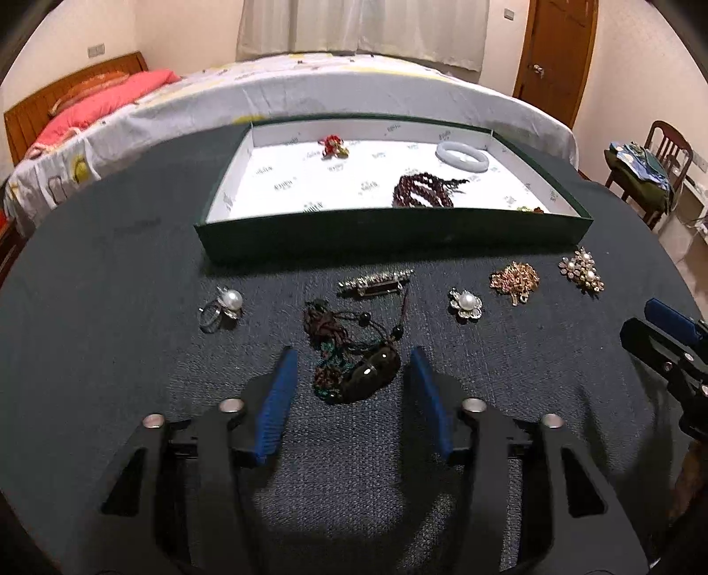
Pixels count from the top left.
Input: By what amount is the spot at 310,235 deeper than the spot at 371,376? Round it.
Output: 4 centimeters.
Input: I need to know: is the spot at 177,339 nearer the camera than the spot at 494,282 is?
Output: Yes.
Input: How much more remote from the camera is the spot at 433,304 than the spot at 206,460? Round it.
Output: 10 centimeters.
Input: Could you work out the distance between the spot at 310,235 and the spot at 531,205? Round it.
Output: 24 centimeters.
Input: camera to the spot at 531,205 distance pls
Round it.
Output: 24 centimeters.
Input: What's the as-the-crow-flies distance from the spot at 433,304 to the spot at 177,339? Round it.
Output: 15 centimeters.
